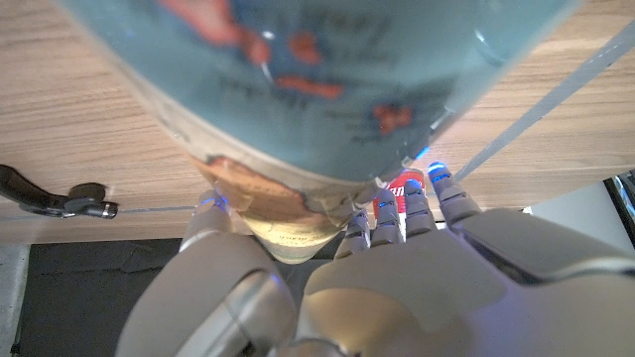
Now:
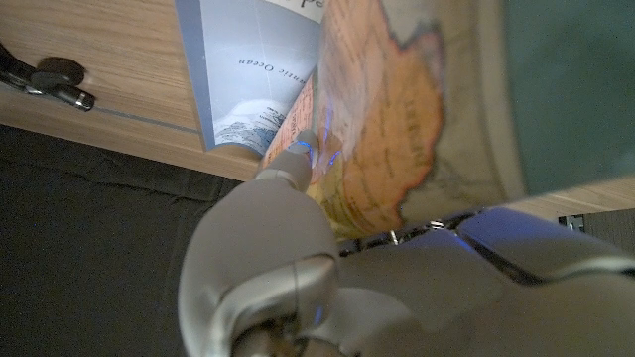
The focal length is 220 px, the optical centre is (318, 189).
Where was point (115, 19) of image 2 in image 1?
[121, 145]
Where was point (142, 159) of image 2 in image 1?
[168, 238]
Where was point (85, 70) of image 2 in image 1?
[106, 187]
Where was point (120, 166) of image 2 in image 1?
[150, 250]
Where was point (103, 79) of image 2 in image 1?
[121, 189]
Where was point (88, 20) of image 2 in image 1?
[100, 152]
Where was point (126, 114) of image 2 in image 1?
[145, 209]
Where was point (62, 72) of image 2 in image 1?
[87, 196]
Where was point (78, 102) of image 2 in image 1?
[105, 213]
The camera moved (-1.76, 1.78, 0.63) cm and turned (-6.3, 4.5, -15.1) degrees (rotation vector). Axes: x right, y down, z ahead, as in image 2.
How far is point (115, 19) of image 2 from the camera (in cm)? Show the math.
Match in image 1: (121, 145)
Lens distortion: small, but non-square pixels can throw off triangulation
Depth by eye ≈ 17.3 cm
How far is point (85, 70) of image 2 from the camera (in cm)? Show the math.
Match in image 1: (106, 187)
Lens distortion: small, but non-square pixels can throw off triangulation
Depth by eye ≈ 25.3 cm
